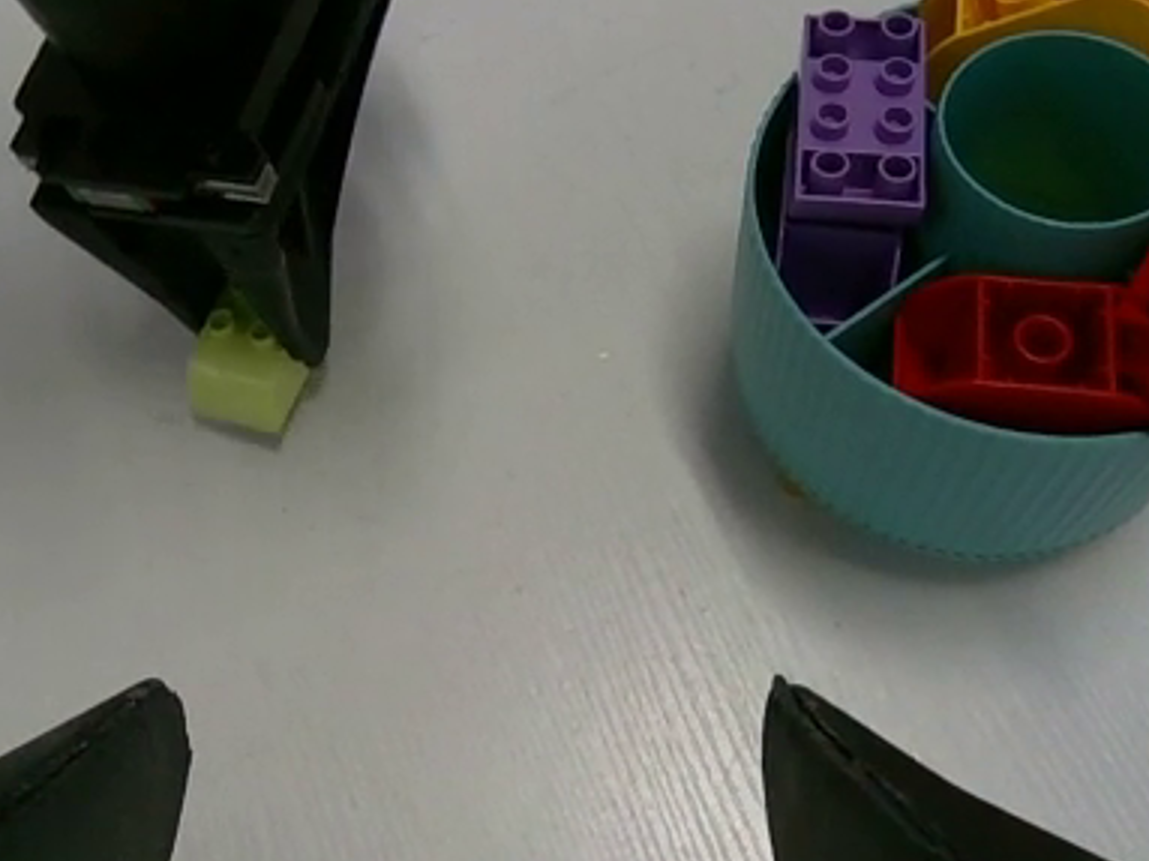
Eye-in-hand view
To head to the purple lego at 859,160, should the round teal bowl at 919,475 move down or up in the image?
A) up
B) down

A)

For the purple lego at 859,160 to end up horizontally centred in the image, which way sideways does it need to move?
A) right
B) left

B)

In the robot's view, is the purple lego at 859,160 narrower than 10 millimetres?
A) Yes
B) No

B)

